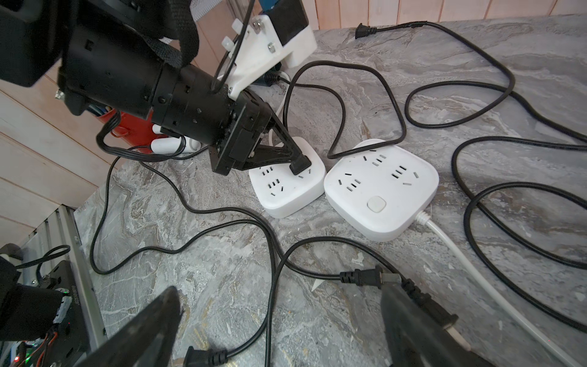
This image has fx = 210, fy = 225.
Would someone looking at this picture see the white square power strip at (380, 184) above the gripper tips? yes
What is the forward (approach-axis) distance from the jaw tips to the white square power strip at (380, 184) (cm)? 13.8 cm
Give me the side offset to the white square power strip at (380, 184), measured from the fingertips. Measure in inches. right by 4.2 in
